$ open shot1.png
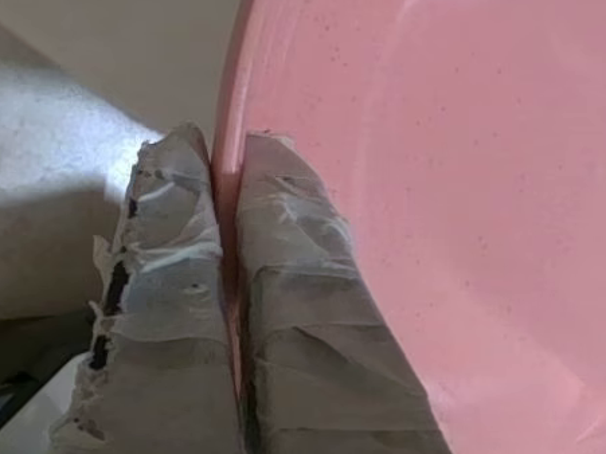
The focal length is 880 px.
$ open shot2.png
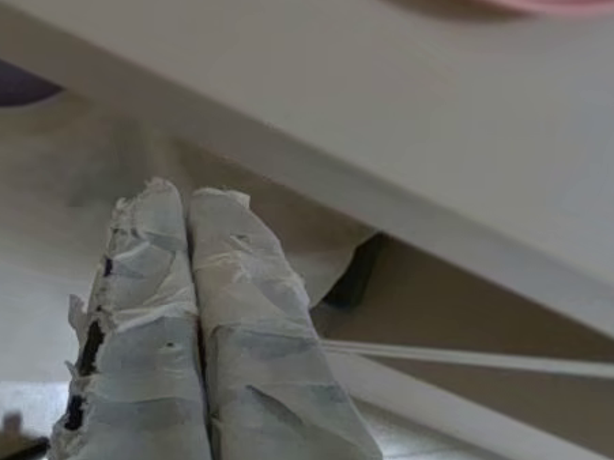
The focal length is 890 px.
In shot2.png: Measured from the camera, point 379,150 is 32.5 centimeters away.
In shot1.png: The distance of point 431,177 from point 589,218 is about 4.2 centimeters.
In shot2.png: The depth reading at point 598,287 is 38.4 centimeters.
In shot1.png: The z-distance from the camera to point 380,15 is 16.4 centimeters.
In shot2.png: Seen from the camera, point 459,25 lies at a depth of 34.6 centimeters.
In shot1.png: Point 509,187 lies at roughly 19.1 centimeters from the camera.
